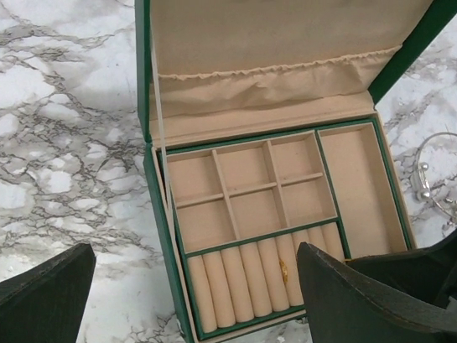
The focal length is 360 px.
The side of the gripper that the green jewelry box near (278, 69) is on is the right.
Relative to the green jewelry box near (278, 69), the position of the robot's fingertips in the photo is lower.
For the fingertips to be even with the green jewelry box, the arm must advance 7.1 in.
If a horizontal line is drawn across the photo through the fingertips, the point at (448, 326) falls below it.
